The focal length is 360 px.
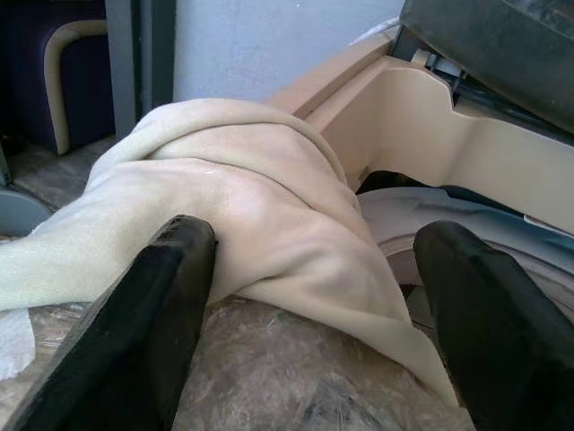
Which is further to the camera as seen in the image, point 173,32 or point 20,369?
point 173,32

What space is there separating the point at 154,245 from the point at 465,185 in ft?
1.047

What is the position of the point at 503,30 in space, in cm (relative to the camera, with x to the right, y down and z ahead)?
(15.6, -13.1, 26.4)

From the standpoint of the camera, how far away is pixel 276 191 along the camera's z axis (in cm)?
11.5

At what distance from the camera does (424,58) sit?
1.001ft

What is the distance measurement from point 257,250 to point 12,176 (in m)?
1.238

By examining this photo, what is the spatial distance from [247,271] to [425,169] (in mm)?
278

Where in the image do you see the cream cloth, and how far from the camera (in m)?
(232, 206), 0.106 m

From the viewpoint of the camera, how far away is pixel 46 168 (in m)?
1.096

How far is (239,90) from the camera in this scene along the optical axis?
0.582 m

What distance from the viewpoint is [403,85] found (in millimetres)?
301

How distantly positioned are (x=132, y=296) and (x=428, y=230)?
0.247 ft

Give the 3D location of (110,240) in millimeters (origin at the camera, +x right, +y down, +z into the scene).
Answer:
(-43, 7, 87)

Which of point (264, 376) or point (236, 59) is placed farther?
point (236, 59)

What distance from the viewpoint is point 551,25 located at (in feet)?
0.822

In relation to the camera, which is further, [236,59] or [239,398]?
[236,59]

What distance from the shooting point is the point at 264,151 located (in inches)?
4.96

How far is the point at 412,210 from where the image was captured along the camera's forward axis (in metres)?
0.353
